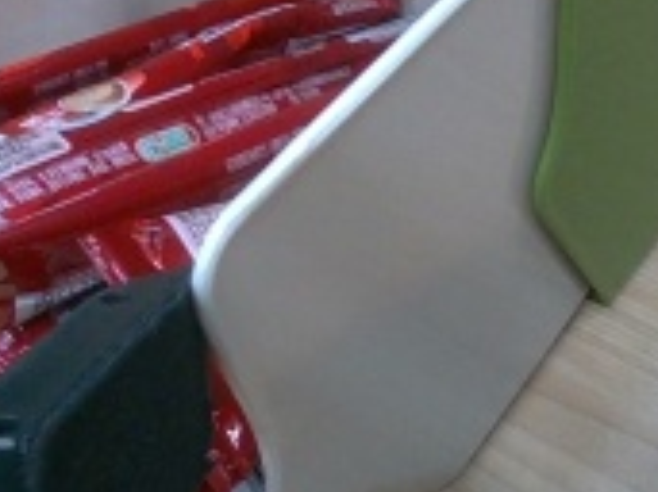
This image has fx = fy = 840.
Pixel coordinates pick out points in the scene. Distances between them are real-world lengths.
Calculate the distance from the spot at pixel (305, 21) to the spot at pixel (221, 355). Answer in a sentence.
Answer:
The distance separating the spot at pixel (305, 21) and the spot at pixel (221, 355) is roughly 146 millimetres.
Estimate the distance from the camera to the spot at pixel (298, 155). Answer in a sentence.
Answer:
From the lens, the spot at pixel (298, 155) is about 89 millimetres away.
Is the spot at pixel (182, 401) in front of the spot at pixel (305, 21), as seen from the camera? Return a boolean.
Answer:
true
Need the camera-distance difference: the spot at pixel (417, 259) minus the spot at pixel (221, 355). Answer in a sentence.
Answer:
The front-to-back separation from the spot at pixel (221, 355) back to the spot at pixel (417, 259) is 25 millimetres.
